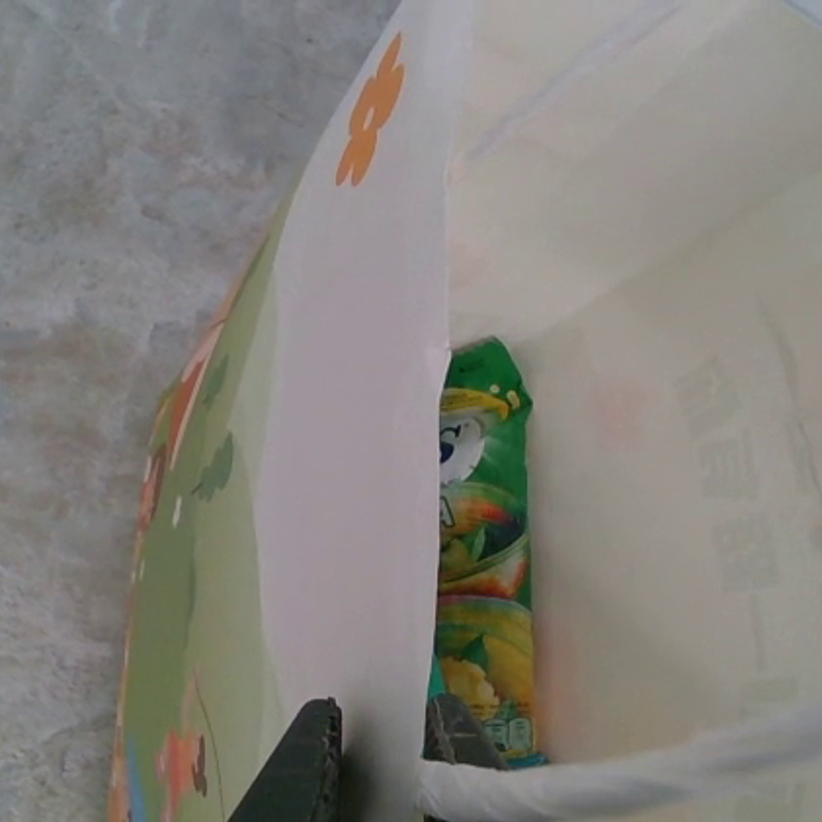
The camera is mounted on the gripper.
Does the green packet at column 485, row 649 sit on the left-hand side of the gripper in this picture? Write 1 for yes and 0 for no. 0
How far do you have to raise or lower the gripper, in its own frame, to point straight at the paper bag at column 723, row 243? In inches, please. A rough figure will do. Tell me briefly. Target offset 1 inch up.
Is the tool tip left of the paper bag at column 723, row 243? Write 1 for yes and 0 for no. 1
